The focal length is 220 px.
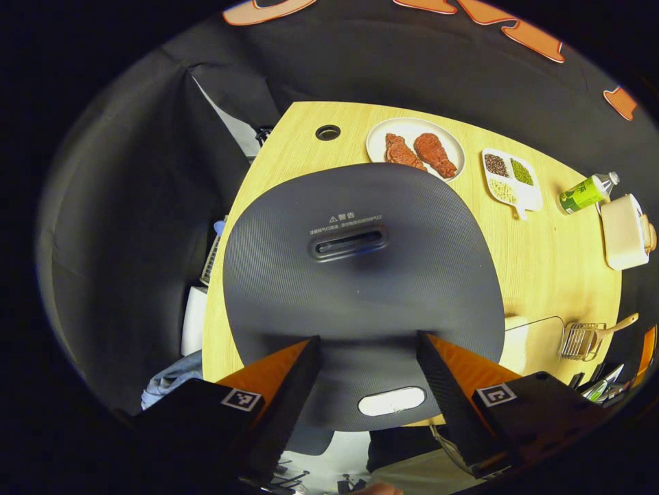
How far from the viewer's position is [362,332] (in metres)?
0.147

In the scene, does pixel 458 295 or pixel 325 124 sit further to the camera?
pixel 325 124

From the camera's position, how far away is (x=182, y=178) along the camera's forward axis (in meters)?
0.657

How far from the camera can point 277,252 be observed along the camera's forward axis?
170 millimetres

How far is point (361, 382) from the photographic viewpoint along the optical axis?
5.42 inches

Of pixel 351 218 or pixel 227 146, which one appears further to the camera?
pixel 227 146

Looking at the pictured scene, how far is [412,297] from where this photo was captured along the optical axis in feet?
0.481

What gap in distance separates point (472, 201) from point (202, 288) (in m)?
1.031

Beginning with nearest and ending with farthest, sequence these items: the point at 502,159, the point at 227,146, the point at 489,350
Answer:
the point at 489,350
the point at 502,159
the point at 227,146

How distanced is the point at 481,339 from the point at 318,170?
39.9 centimetres

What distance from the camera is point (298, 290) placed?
0.526ft

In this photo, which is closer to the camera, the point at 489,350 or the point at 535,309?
the point at 489,350

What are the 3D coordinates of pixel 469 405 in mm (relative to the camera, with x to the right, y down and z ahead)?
(54, 75, 53)

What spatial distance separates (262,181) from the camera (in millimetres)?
414

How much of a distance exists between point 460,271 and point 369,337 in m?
0.089

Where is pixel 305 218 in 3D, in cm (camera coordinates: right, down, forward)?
(-2.0, -2.6, 17.3)

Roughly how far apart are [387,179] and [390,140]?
11.40 inches

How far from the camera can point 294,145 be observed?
0.430 m

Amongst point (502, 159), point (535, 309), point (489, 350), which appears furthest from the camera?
point (502, 159)

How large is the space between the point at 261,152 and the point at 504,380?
0.545 metres

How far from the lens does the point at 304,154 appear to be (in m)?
0.418

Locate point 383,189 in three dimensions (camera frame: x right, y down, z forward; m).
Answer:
(0.043, -0.054, 0.170)

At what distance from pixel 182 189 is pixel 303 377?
2.832 feet
